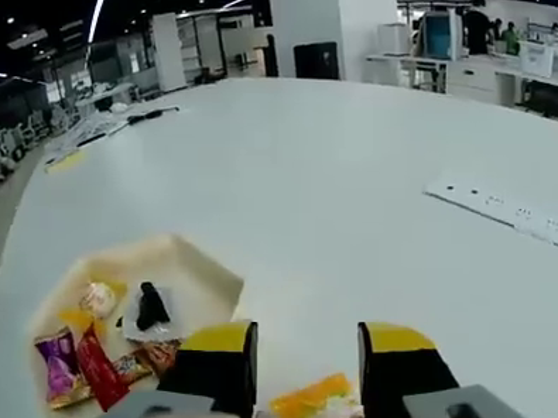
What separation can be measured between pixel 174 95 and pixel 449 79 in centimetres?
187.4

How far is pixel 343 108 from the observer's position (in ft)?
2.391

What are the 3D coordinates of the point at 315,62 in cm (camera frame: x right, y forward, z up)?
(31.5, 247.9, 133.4)

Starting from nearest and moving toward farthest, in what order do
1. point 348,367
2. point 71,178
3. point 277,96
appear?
point 348,367, point 71,178, point 277,96

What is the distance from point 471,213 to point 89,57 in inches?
288.39

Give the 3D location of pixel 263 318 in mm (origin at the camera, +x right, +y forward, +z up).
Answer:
(-13, 226, -87)

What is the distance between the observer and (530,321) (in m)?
0.159

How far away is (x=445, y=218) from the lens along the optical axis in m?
0.293

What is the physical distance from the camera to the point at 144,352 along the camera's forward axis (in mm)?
189

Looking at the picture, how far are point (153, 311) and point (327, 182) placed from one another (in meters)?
0.275

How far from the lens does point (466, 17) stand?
2.801m

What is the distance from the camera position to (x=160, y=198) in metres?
0.430

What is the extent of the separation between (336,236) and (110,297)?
23.2cm

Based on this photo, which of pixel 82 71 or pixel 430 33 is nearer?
pixel 430 33

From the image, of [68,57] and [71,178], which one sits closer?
[71,178]

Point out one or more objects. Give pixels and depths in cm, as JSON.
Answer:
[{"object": "tray", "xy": [212, 278], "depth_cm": 24.2}, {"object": "white desk", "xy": [325, 201], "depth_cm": 36.1}]

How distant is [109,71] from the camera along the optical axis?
5398mm

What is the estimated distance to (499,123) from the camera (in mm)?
532
